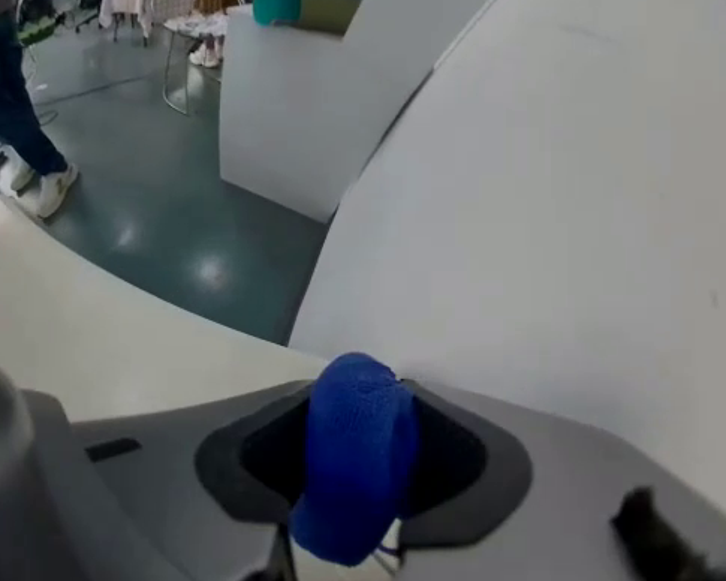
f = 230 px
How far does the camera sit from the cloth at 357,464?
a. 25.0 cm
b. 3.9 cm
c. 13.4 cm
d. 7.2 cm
d.
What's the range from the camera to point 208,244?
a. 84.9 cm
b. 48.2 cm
a.
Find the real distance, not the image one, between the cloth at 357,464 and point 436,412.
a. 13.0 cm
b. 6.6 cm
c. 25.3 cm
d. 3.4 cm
d.
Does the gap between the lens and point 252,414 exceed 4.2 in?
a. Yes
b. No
b.
